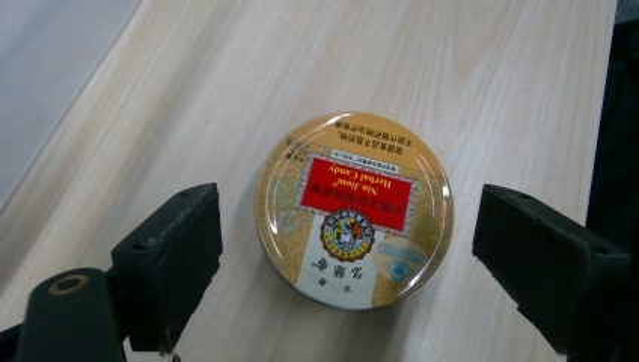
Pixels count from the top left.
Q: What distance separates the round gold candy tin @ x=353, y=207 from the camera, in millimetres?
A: I'd say 115 mm.
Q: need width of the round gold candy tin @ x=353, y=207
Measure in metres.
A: Around 0.069 m, I'd say.
